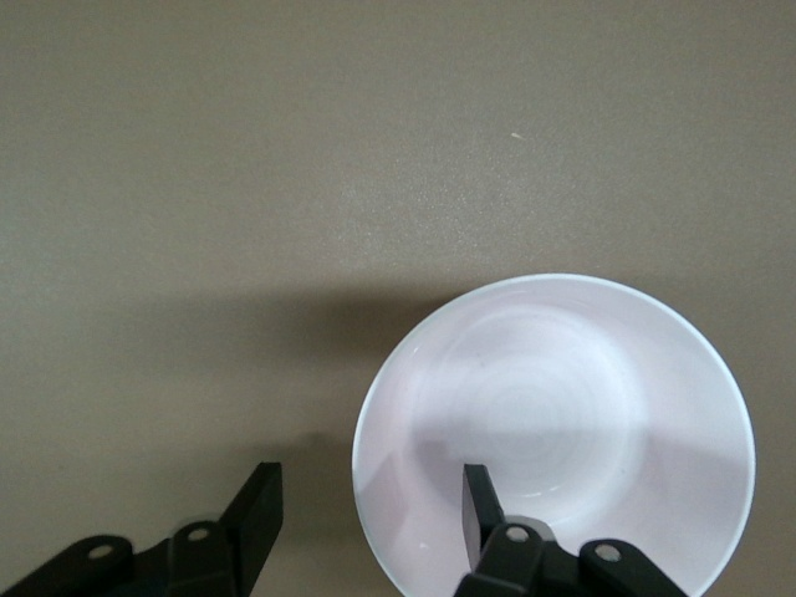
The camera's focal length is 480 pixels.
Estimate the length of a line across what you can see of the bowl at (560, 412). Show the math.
Physical span ≈ 11.9 cm
Opposite edges: (355, 435), (753, 435)
Span in the image = 753 − 355 = 398 px
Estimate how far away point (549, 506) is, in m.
0.189
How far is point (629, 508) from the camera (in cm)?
17.7
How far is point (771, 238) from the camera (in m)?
0.179
